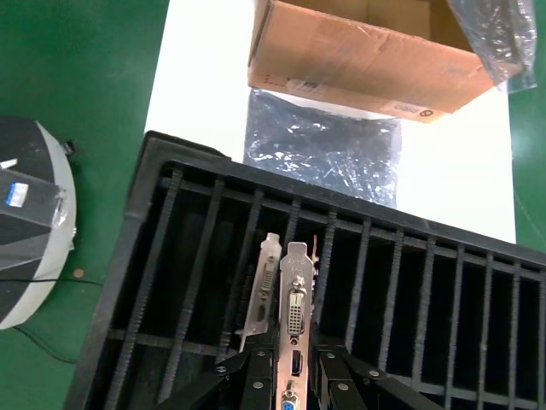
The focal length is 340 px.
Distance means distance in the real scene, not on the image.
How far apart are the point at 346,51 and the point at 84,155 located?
101.0 cm

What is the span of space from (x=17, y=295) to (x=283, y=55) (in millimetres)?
794

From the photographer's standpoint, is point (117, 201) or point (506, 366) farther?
point (117, 201)

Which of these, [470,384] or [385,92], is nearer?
[470,384]

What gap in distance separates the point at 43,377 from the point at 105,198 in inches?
21.41

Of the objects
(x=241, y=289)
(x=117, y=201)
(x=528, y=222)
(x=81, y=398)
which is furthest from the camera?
(x=528, y=222)

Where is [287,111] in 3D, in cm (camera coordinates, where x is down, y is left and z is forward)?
(-13.8, -1.9, 48.1)

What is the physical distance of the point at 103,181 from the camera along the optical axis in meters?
1.098

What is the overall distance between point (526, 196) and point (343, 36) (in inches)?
61.75

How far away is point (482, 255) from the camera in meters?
0.389

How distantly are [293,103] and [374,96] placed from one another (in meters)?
0.114

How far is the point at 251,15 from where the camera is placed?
1.640ft

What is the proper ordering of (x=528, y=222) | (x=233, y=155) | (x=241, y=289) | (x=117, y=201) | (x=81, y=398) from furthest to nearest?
(x=528, y=222) > (x=117, y=201) > (x=233, y=155) > (x=241, y=289) > (x=81, y=398)

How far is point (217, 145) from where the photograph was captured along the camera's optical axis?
451mm

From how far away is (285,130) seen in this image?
47.2cm

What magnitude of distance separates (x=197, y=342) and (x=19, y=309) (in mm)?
707

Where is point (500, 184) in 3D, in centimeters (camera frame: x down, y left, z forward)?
(-3.9, -37.6, 55.2)

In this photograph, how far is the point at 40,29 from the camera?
1.136 meters

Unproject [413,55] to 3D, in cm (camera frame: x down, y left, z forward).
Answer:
(-17.4, -15.9, 37.9)

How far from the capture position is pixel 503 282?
39.7 centimetres

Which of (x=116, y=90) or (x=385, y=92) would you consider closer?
(x=385, y=92)

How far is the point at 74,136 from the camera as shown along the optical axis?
1099 millimetres

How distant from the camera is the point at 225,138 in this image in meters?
0.455
